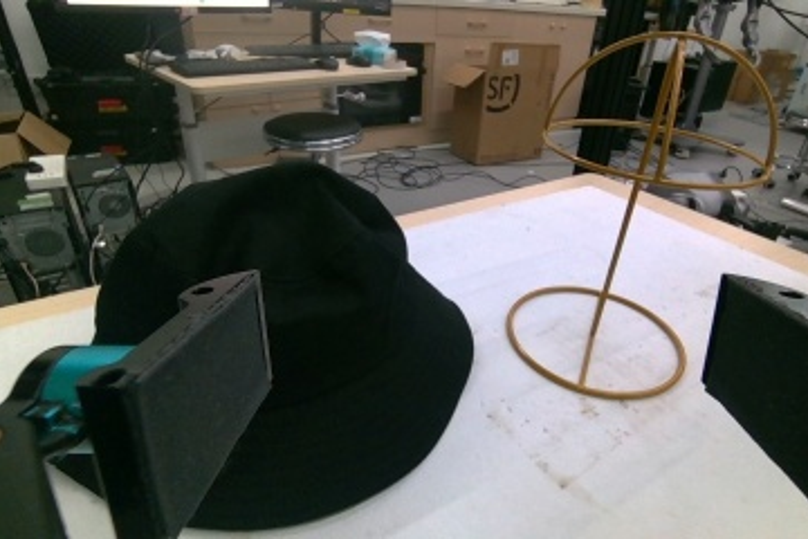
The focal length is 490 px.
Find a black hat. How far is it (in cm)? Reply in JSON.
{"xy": [369, 333], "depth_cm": 30.6}
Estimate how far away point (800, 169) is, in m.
2.890
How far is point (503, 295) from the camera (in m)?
0.503
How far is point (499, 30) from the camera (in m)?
2.916
